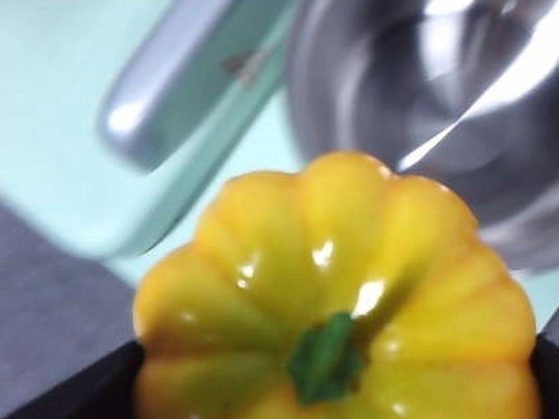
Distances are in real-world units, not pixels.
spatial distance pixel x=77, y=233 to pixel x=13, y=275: 0.122 meters
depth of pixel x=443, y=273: 0.106 meters
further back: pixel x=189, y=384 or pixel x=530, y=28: pixel x=530, y=28
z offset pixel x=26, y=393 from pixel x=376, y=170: 0.283 meters
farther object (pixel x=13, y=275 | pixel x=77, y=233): pixel x=13, y=275
